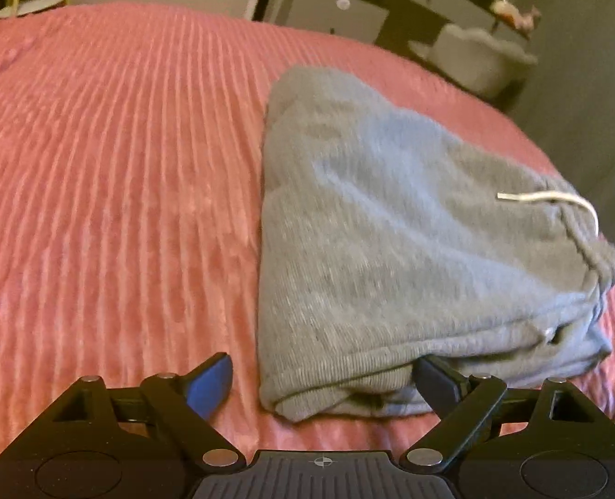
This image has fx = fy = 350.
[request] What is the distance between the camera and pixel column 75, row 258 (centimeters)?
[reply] 17.9
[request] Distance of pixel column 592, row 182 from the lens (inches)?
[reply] 41.5
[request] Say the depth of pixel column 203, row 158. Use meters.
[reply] 0.266
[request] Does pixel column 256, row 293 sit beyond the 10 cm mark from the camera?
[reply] yes
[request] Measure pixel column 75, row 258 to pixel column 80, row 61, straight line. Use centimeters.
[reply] 30.4
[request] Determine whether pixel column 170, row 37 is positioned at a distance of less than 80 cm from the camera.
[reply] yes
